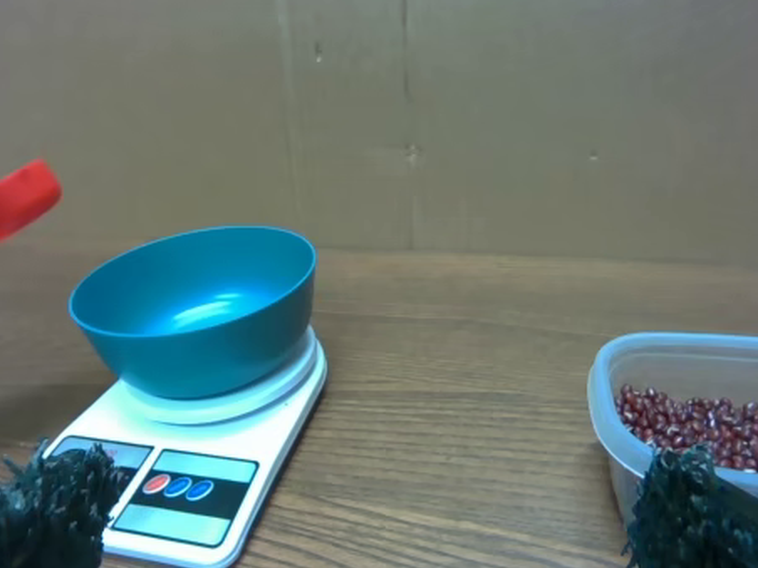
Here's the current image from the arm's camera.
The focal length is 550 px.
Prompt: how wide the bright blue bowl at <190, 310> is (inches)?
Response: 5

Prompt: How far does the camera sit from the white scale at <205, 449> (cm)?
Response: 34

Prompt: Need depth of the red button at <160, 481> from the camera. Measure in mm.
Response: 318

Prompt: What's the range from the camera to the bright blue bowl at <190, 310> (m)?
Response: 0.45

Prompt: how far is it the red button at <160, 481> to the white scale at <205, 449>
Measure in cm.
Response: 3

